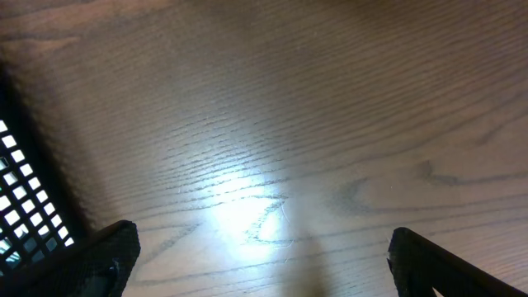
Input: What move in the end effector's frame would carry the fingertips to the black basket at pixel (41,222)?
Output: 17.6cm left, 7.1cm down, 9.5cm forward
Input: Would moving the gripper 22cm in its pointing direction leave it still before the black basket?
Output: No
